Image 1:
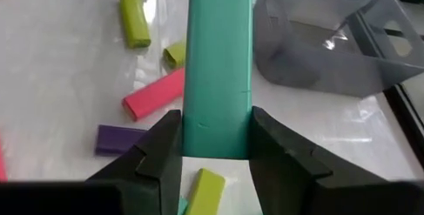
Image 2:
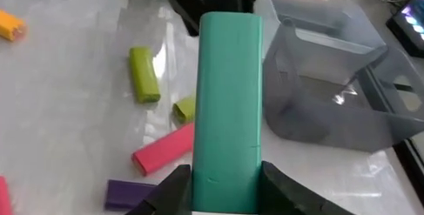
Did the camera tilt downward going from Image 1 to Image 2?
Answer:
No.
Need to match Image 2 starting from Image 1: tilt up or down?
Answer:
Up.
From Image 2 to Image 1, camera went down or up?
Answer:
Down.
